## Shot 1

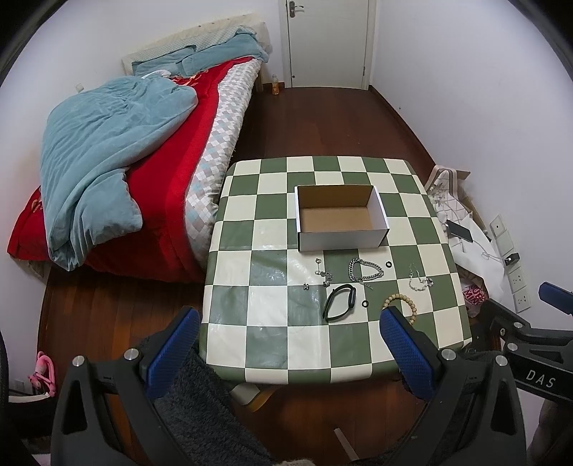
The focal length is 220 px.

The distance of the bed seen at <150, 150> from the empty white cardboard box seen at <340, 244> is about 67.3 cm.
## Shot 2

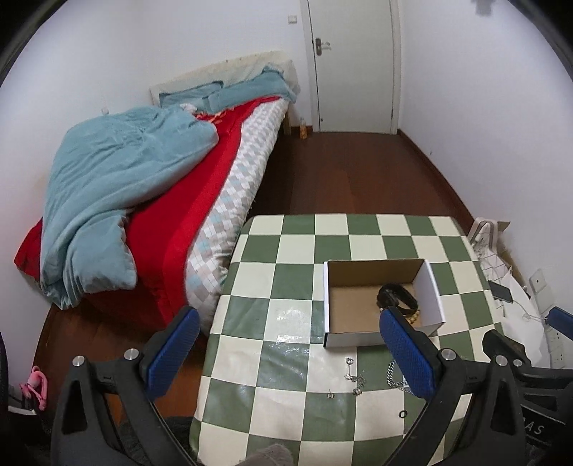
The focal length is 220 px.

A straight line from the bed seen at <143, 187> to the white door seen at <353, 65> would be 211.4 cm long.
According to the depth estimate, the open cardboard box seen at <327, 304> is 29.2 cm from the camera.
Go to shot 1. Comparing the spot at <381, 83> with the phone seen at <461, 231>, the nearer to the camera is the phone seen at <461, 231>.
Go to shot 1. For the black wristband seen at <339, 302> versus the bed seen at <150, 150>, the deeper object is the bed.
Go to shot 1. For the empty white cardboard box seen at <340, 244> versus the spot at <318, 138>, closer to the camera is the empty white cardboard box seen at <340, 244>.
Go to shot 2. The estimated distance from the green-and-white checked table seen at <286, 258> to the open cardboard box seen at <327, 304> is 17.4 cm.
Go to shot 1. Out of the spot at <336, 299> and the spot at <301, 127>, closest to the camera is the spot at <336, 299>.
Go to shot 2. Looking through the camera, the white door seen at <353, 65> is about 152.6 cm away.
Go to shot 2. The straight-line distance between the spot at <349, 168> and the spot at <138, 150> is 138.7 cm.
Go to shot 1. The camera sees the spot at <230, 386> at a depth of 36.0 cm.
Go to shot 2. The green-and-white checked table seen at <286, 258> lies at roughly 44.8 cm from the camera.
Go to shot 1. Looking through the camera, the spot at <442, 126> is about 96.9 cm away.
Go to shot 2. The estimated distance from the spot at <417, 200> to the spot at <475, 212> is 40.6 cm.
